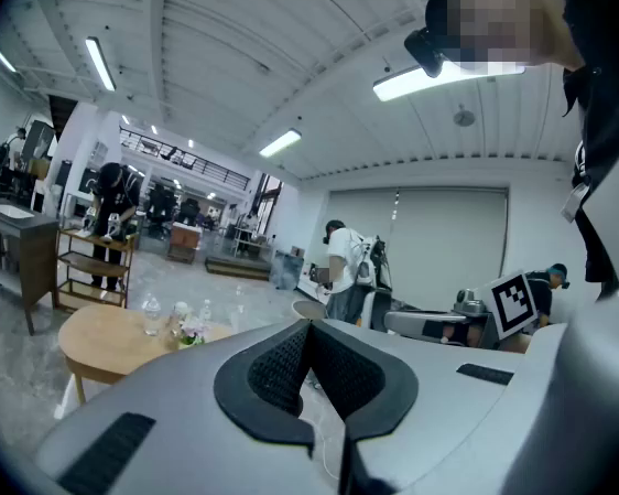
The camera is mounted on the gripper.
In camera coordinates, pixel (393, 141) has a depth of 199cm.
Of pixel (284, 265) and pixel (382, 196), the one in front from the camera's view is pixel (382, 196).
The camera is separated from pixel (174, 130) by 246cm.
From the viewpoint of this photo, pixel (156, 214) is 306cm away.
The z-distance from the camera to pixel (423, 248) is 231cm.
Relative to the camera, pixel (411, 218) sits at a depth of 251cm.
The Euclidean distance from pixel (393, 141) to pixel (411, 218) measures 126cm.
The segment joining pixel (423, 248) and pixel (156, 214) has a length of 548cm.
